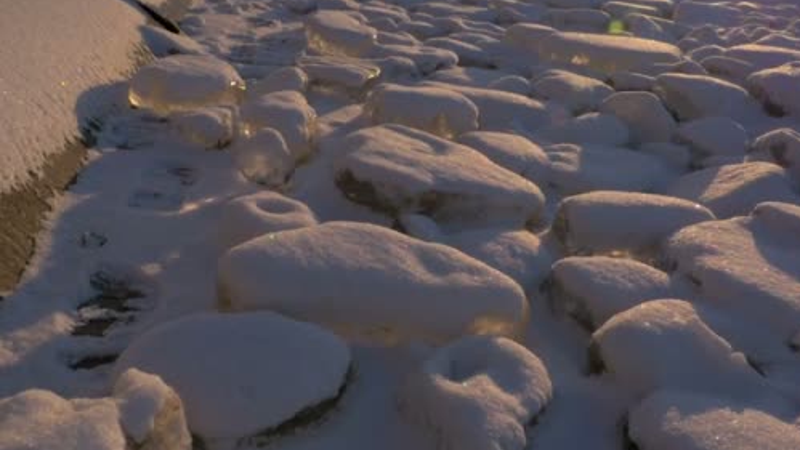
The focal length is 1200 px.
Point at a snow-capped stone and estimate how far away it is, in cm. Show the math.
Position in the image: (372, 271)
Endpoints: (222, 265), (526, 306)
Span in the image = sqrt((526 - 222)^2 + (306 - 265)^2) = 307 px
Physical span ≈ 70.0 cm
Distance = focal length * physical span / span in the image = 1200 * 70.0 / 307 = 273.6 cm
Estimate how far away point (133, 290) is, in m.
2.941
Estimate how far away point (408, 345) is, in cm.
273.1
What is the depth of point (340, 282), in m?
2.720
